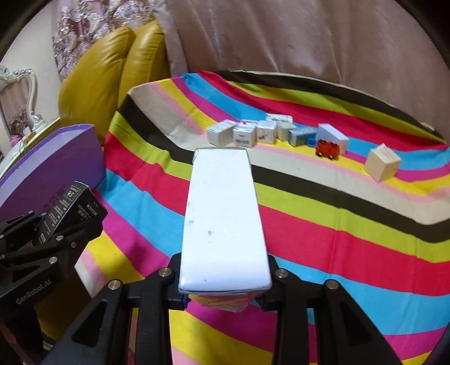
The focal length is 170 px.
<question>Out of the long white box near (224, 252) and the striped colourful cloth, which one is the farther away?</question>
<answer>the striped colourful cloth</answer>
<question>how wide would u say the long white box near (224, 252) is
[mm]</question>
<answer>about 35 millimetres</answer>
<question>Can you tell how far the red toy car is from the camera, in mm?</question>
<answer>about 308 millimetres</answer>
